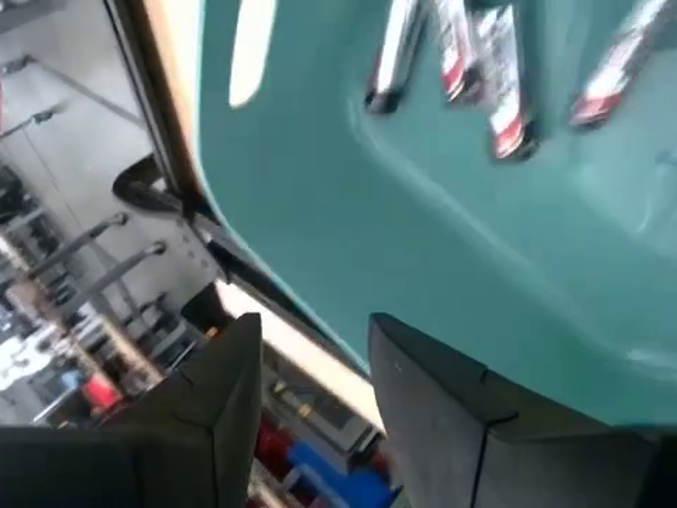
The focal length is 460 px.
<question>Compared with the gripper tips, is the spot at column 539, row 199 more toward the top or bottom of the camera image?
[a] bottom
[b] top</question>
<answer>[b] top</answer>
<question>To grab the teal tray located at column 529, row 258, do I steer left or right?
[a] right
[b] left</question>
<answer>[a] right</answer>
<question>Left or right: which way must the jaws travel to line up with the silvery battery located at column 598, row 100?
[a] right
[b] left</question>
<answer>[a] right</answer>
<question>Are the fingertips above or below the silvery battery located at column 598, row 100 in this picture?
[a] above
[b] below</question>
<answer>[b] below</answer>
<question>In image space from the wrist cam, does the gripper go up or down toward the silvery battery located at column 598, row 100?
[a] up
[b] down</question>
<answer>[a] up</answer>
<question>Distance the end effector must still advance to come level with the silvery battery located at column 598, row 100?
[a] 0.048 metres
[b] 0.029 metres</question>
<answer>[a] 0.048 metres</answer>
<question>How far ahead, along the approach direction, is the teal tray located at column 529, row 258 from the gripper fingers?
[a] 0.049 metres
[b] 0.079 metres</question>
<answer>[b] 0.079 metres</answer>
